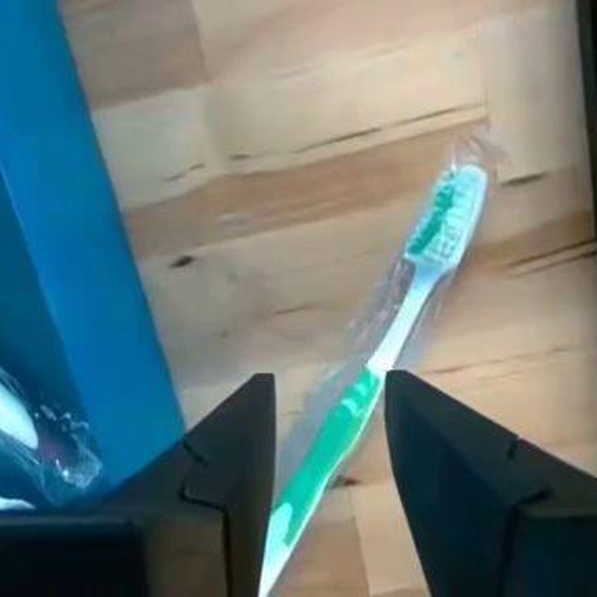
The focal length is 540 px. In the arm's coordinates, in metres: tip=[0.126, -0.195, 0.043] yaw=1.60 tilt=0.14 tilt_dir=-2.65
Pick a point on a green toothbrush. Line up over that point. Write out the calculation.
Green toothbrush: at (385, 359)
Going straight down, the gripper lands at: (334, 317)
Offset right in the picture ~ 0.017 m
Offset up in the picture ~ -0.012 m
Picture right, in the arm's axes = (cos(yaw), sin(yaw)) = (cos(1.60), sin(1.60)) = (-0.029, 1.000)
Picture up, in the arm's axes = (-sin(yaw), cos(yaw)) = (-1.000, -0.029)
Move = offset right * picture right + offset up * picture up = 0.017 * (-0.029, 1.000) + (-0.012) * (-1.000, -0.029) = (0.012, 0.017) m
New position = tip + move = (0.126, -0.195) + (0.012, 0.017) = (0.138, -0.178) m
Length of the move = sqrt(0.012**2 + 0.017**2) = 0.021 m
Already lined up (within 0.02 m)? 0.021 >= 0.02, so no
